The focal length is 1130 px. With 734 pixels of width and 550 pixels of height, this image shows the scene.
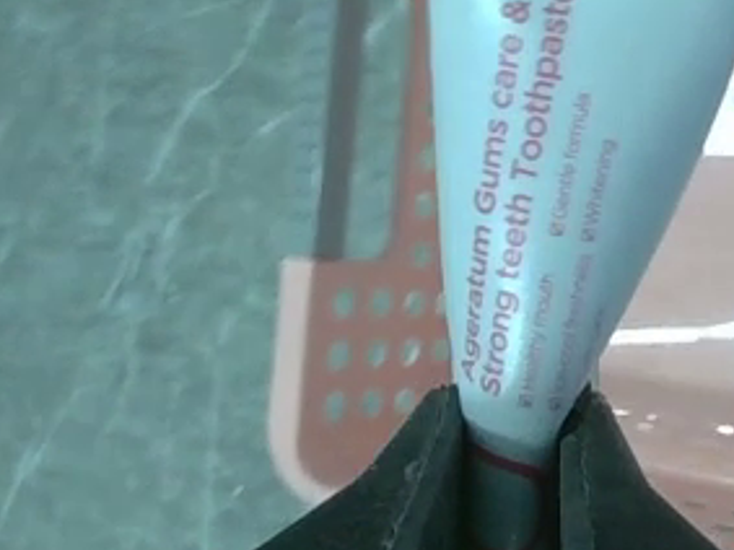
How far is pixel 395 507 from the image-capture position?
10.1 centimetres

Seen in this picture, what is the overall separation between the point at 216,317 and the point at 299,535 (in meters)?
0.354

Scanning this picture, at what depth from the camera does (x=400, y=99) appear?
0.344 metres

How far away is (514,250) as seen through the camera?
0.393 ft

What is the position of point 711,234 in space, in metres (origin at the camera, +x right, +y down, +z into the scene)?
(0.102, -0.012, 0.323)

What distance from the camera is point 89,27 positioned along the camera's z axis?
49.2 centimetres

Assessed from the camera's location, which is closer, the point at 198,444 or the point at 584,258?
the point at 584,258

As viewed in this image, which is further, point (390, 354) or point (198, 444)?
point (198, 444)

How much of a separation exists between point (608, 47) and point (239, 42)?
0.343 meters

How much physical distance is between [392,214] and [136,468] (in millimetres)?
192

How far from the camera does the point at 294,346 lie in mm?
311

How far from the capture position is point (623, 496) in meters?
0.101

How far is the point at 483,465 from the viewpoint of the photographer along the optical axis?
127mm

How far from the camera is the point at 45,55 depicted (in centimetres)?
50.8

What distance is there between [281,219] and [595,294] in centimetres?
31.2

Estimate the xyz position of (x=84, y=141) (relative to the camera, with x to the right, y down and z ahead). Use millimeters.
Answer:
(-114, -56, 493)

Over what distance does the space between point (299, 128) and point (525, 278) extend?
310mm

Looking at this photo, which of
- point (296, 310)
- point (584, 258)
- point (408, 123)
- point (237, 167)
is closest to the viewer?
point (584, 258)

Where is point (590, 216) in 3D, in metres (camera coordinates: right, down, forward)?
(0.024, -0.006, 0.117)

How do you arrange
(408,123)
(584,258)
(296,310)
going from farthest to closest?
(408,123) → (296,310) → (584,258)

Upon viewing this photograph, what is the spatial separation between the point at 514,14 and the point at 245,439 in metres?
0.337

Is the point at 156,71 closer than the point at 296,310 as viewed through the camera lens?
No

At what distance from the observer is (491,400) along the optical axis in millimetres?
125
